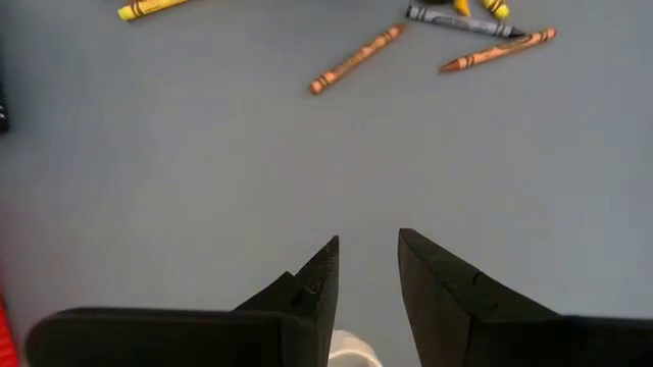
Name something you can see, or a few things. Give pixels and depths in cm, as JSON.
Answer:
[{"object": "crayons", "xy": [352, 59], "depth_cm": 24.8}]

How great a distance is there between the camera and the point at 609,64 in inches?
9.81

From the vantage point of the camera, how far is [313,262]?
81 millimetres

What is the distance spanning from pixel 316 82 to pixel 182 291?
178 mm

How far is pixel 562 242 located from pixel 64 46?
1.311 feet

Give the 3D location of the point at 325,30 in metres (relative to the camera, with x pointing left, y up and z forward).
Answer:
(0.003, 0.120, 0.253)

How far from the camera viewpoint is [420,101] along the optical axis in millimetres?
246

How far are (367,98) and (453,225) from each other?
0.112 meters

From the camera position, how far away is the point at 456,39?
0.252 metres

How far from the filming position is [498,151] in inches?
9.51

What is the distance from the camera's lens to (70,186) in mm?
238

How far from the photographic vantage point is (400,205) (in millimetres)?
237

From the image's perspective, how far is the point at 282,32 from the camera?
253 mm

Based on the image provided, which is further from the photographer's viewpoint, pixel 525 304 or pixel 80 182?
pixel 80 182

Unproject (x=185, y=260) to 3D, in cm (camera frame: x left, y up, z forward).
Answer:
(10.2, -5.2, 23.2)

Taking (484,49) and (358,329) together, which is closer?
(358,329)

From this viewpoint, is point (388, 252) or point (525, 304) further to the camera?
point (388, 252)

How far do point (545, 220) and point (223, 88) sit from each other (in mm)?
255
